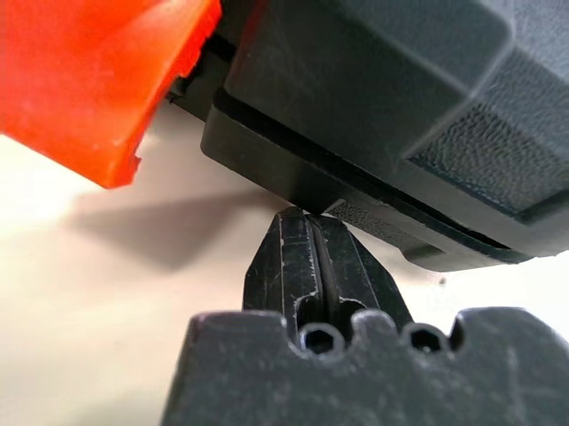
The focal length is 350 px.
From the viewpoint of this photo, the latch at (99,80) is 5.5 centimeters away.
From the viewpoint of this photo, point (343,145) is 6.8 centimeters away.
From the viewpoint of this photo, point (308,139) is 7.0 centimeters away.
From the viewpoint of this photo, point (253,154) is 7.7 centimeters away.
